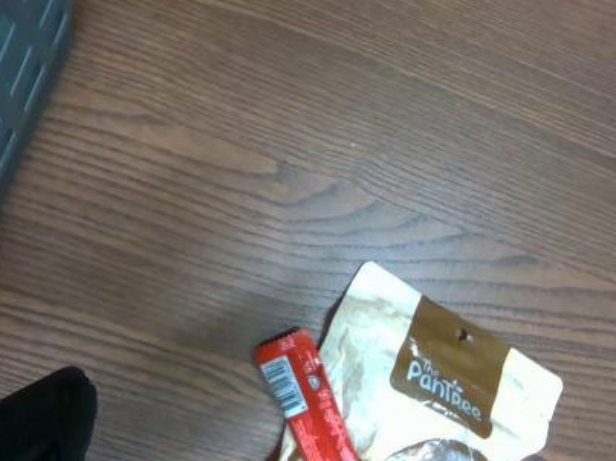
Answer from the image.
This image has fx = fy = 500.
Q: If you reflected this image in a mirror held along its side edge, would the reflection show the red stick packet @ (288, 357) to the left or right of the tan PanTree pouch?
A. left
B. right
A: B. right
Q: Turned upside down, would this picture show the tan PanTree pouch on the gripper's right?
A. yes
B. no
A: B. no
